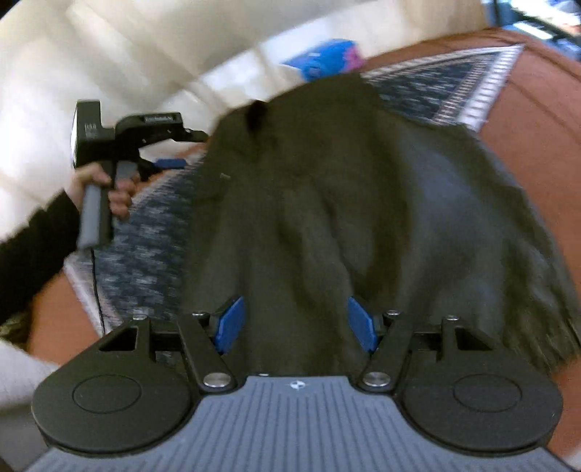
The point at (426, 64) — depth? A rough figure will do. Approx. 34 centimeters
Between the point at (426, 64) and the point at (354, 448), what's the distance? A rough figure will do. Approx. 50 centimeters
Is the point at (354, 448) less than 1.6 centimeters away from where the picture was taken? No
